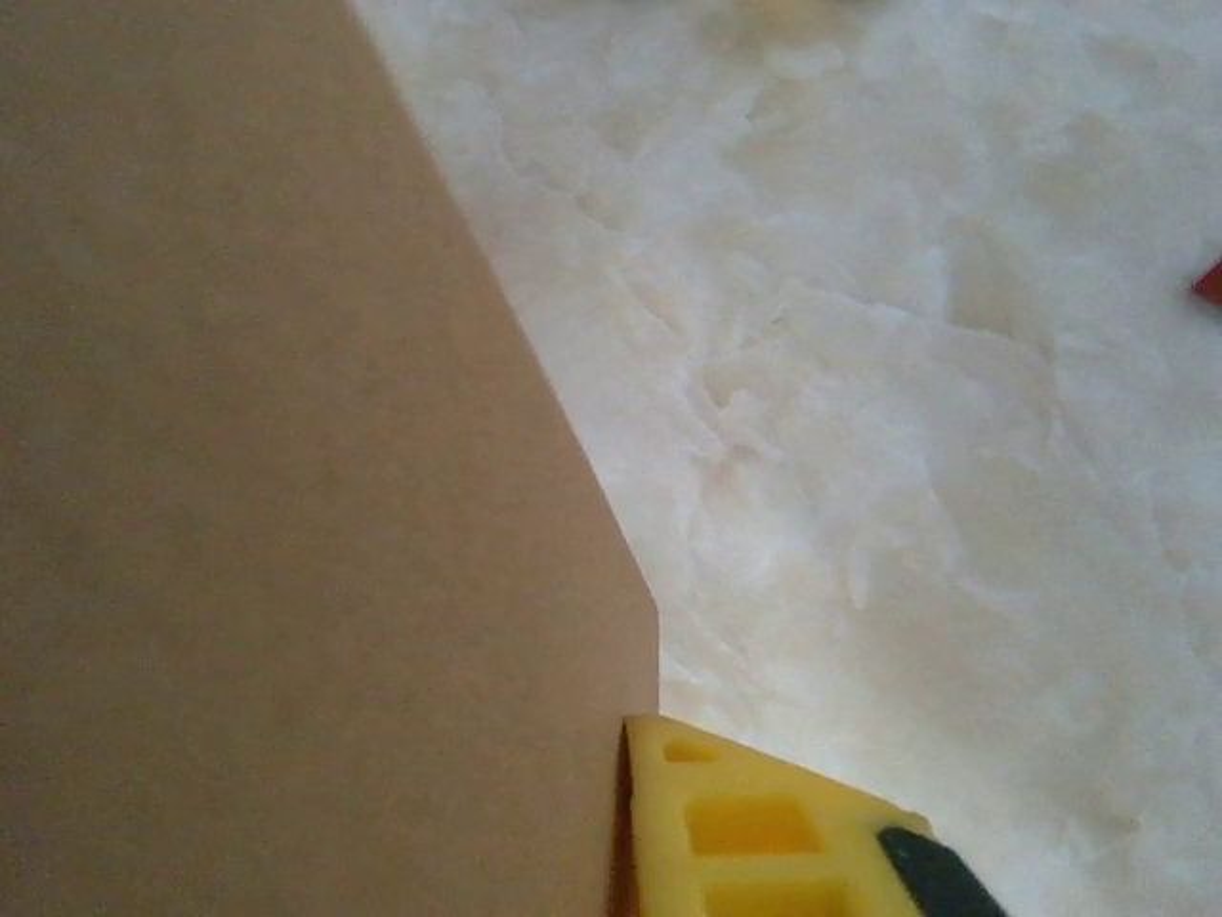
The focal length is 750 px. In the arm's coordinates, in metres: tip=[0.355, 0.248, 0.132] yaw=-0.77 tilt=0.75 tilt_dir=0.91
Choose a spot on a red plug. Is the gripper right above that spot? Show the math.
Red plug: pixel (1207, 287)
Where the gripper would land: (654, 720)
Gap right in the picture ≈ 0.165 m
Gap up in the picture ≈ 0.121 m
Picture right, in the arm's axes = (cos(yaw), sin(yaw)) = (cos(-0.77), sin(-0.77)) = (0.718, -0.696)
Picture up, in the arm's axes = (-sin(yaw), cos(yaw)) = (0.696, 0.718)
Move = gap right × picture right + gap up × picture up = 0.165 × (0.718, -0.696) + 0.121 × (0.696, 0.718) = (0.203, -0.028) m
Target = tip + move = (0.355, 0.248) + (0.203, -0.028) = (0.558, 0.220) m
Distance to move = √(0.203² + (-0.028)²) = 0.205 m
Lined up (within 0.02 m)? 0.205 ≥ 0.02, so no
